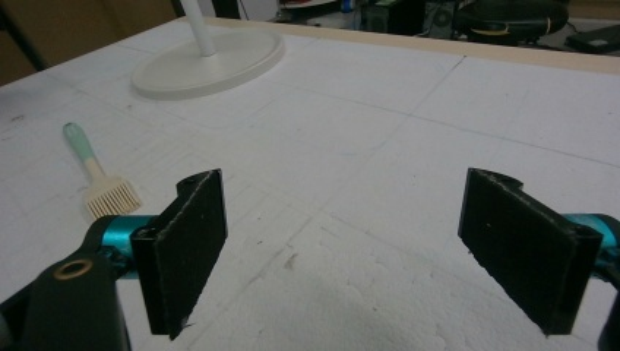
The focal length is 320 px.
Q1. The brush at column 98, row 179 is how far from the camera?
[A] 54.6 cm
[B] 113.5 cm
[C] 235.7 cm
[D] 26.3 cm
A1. [D] 26.3 cm

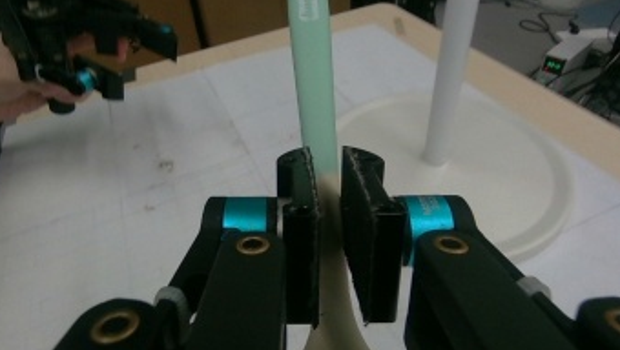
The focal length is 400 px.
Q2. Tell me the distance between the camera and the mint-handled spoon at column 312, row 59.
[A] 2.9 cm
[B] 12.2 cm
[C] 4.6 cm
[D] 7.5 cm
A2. [B] 12.2 cm

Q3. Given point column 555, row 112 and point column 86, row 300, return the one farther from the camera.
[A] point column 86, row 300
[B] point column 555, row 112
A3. [B] point column 555, row 112

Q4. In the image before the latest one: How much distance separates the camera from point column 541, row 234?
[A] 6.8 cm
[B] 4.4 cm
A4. [A] 6.8 cm

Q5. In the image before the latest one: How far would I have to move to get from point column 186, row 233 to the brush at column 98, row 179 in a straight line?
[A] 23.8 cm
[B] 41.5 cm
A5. [A] 23.8 cm

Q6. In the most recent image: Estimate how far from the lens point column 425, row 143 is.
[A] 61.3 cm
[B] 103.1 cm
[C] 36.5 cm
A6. [C] 36.5 cm

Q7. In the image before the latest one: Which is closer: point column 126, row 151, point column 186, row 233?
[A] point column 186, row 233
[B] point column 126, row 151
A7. [A] point column 186, row 233

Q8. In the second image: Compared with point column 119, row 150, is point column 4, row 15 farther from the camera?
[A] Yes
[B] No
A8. [B] No

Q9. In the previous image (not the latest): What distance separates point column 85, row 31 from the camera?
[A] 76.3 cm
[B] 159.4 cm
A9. [B] 159.4 cm

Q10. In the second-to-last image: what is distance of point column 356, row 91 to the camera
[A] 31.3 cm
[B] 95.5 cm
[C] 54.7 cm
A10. [A] 31.3 cm

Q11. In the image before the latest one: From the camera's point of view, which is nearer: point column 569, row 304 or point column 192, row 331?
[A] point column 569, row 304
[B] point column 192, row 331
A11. [A] point column 569, row 304

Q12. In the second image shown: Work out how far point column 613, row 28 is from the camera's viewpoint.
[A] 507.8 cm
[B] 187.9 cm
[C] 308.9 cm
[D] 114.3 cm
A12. [B] 187.9 cm

